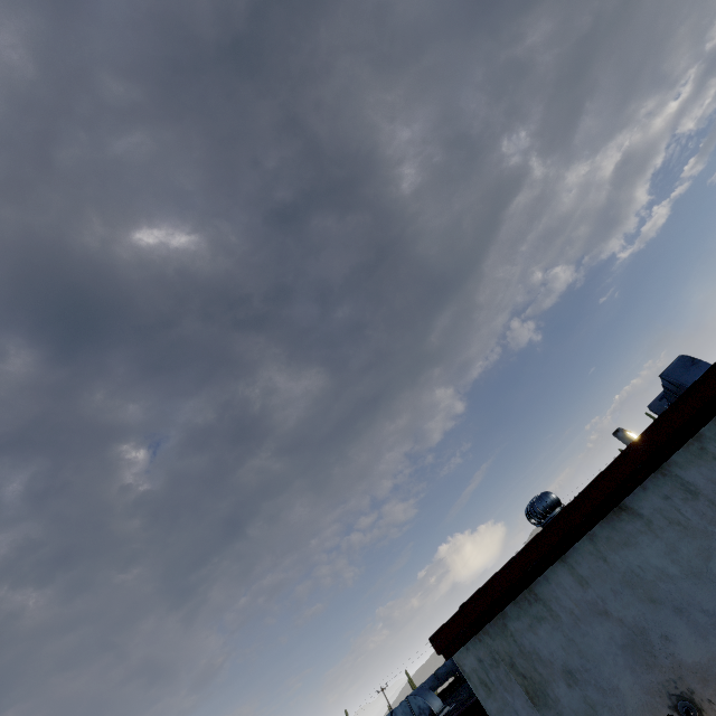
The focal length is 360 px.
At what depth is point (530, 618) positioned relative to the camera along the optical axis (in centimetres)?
354

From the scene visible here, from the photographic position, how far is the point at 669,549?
299 centimetres

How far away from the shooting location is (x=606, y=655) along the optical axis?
10.2ft

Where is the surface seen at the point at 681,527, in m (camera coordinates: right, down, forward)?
(2.68, 1.40, 2.96)

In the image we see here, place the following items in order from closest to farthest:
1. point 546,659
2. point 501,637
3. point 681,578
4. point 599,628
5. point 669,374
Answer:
point 681,578
point 599,628
point 546,659
point 501,637
point 669,374

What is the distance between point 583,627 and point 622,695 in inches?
19.3

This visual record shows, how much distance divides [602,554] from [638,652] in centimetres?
74

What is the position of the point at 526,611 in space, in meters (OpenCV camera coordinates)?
(1.68, 2.53, 3.57)

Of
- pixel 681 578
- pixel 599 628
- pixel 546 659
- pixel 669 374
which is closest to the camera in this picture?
pixel 681 578

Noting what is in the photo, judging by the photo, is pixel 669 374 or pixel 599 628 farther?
pixel 669 374

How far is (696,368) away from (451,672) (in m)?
12.5

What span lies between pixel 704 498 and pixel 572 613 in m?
1.54

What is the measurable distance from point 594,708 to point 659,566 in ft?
4.53

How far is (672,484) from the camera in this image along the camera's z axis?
3.04 meters

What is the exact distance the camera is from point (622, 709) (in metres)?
2.99

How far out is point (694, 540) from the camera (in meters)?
2.90

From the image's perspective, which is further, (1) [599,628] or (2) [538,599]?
(2) [538,599]

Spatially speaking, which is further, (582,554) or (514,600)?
(514,600)

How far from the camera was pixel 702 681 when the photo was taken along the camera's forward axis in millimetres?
2736

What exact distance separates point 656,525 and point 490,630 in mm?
1961

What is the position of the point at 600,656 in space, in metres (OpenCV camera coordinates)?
(2.13, 2.62, 3.15)

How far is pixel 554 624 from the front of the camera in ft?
11.2

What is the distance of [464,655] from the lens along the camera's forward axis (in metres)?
3.87
